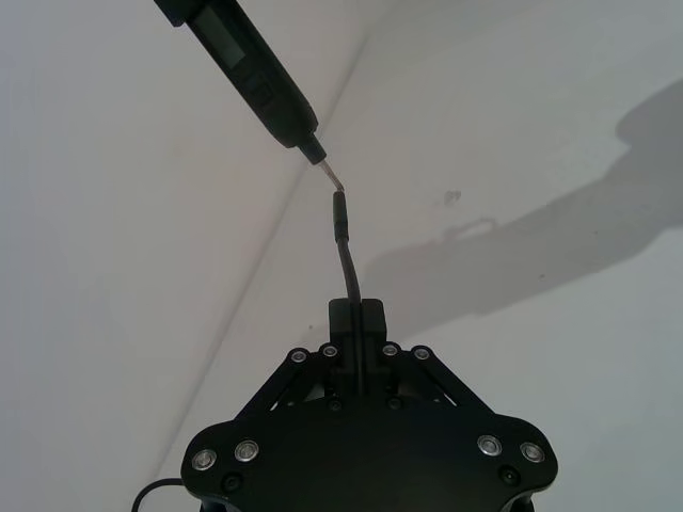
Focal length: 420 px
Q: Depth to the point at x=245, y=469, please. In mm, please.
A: 103 millimeters.
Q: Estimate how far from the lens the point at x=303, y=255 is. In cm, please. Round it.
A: 56 centimeters.
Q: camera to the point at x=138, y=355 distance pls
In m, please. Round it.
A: 0.51 meters.
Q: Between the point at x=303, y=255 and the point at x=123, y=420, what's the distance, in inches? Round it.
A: 12 inches.
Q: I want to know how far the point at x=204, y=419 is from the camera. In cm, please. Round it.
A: 50 centimeters.
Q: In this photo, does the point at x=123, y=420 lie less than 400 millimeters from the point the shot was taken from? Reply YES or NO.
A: NO.
